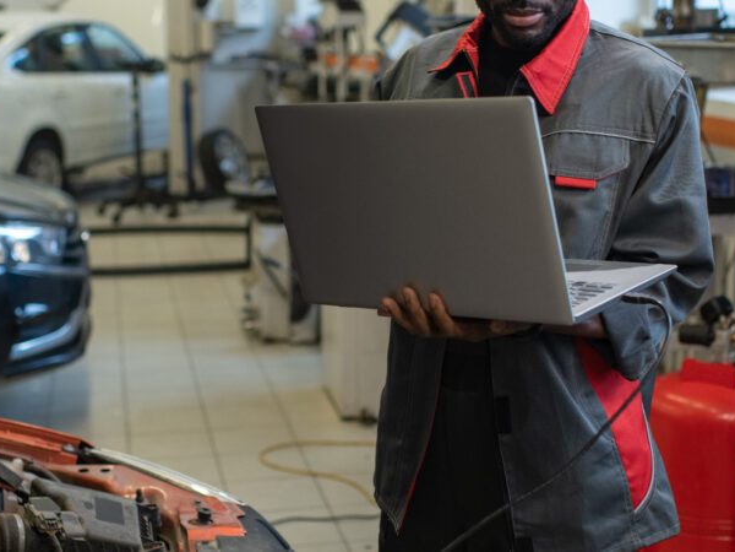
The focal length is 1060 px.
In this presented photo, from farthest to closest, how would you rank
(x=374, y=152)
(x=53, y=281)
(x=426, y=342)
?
(x=53, y=281) → (x=426, y=342) → (x=374, y=152)

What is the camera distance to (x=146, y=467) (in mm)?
1866

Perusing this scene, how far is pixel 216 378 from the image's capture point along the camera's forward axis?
4.83m

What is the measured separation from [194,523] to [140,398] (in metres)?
2.99

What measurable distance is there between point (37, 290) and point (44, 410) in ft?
2.38

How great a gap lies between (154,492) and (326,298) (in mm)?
520

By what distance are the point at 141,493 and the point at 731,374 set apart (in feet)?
4.88

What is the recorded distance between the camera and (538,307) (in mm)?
1283

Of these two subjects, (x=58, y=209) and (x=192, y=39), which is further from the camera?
(x=192, y=39)

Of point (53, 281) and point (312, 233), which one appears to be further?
point (53, 281)

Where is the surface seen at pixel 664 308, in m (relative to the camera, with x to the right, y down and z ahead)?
(0.42, 0.05, 1.51)

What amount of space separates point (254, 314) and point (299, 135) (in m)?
4.30

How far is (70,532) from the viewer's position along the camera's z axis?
4.69 feet

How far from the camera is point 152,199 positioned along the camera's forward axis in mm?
8096

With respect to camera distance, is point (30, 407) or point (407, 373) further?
point (30, 407)

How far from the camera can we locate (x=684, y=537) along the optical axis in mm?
2532

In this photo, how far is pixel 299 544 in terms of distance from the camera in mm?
3205

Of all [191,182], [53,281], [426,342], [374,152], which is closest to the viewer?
[374,152]

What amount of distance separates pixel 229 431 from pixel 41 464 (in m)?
2.37

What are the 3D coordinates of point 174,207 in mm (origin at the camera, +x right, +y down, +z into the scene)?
(-1485, -523, 8152)

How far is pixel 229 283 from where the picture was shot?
21.6 ft

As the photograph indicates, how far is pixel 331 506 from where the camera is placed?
3.49 m

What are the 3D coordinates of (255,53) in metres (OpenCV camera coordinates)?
(-1.06, -2.11, 10.04)
